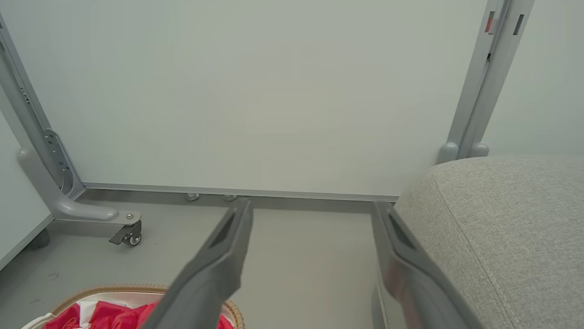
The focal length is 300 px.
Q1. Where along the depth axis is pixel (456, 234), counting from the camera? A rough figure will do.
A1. 31cm

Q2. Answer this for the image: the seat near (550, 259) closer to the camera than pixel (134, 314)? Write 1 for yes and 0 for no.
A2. 1

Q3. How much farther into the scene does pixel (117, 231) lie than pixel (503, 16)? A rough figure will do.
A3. 18cm

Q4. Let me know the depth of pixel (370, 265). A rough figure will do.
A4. 66cm

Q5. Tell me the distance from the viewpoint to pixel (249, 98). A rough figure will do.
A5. 66cm

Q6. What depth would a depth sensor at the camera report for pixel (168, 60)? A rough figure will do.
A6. 64cm

